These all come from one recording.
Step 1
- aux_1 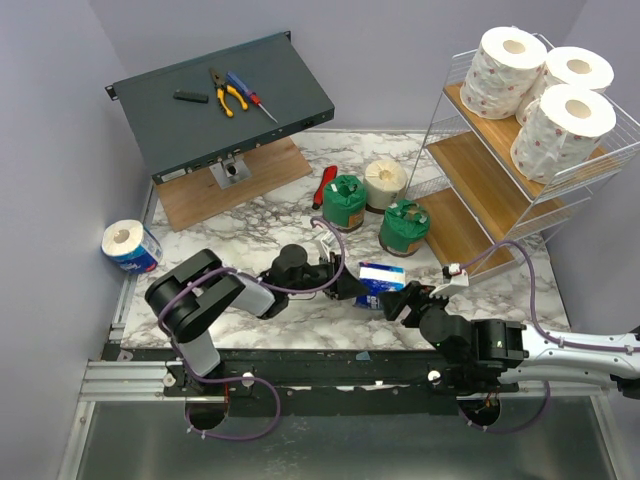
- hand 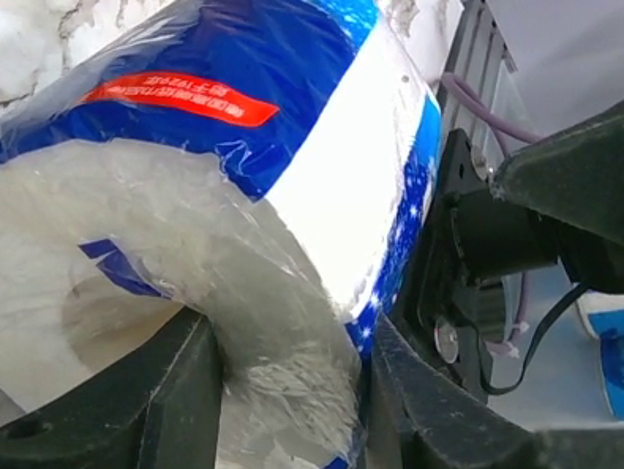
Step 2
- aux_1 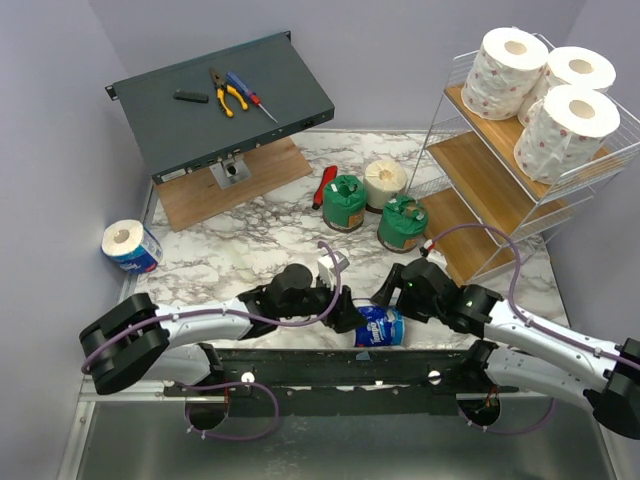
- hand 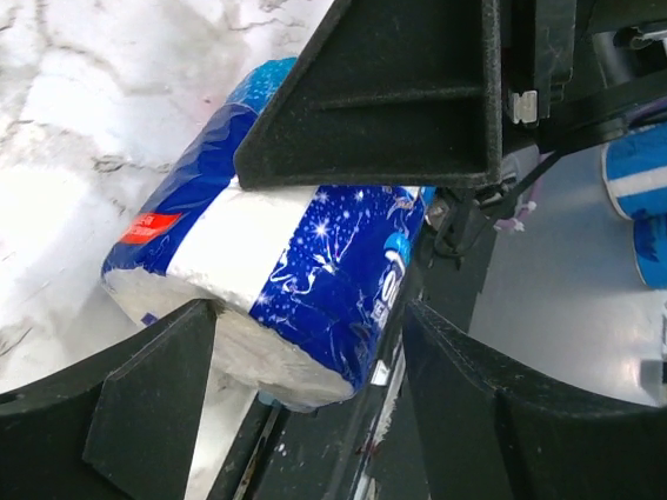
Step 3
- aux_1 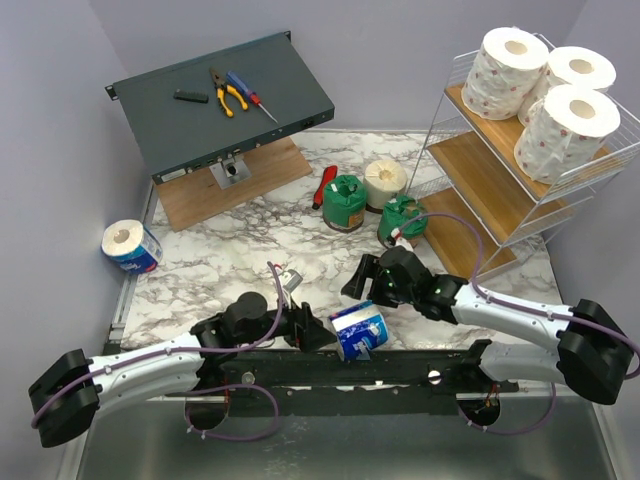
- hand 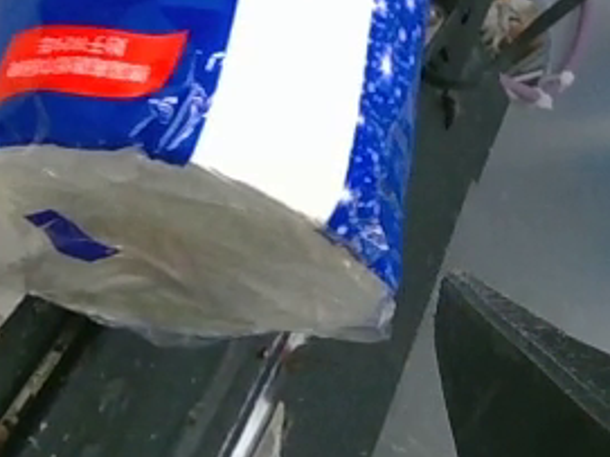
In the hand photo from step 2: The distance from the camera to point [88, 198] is 202 mm.
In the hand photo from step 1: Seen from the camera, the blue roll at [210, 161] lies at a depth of 107 mm.
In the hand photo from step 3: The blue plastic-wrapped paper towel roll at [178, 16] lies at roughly 142 mm from the camera.
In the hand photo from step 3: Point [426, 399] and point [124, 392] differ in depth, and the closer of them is point [124, 392].
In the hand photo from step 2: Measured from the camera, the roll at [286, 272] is 141 mm away.
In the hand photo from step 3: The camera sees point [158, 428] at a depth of 254 mm.
